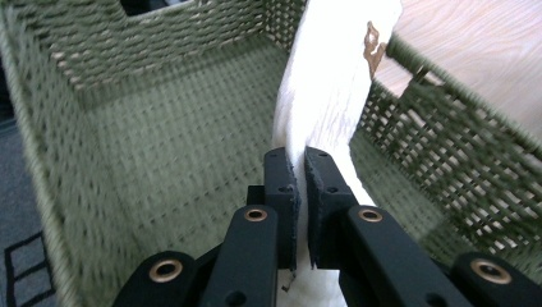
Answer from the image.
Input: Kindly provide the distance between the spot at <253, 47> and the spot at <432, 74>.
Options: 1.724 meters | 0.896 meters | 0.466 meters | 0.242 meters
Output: 0.242 meters
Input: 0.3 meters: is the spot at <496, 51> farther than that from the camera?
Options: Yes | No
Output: Yes
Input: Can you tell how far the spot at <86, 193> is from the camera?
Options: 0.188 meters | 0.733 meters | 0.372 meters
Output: 0.188 meters
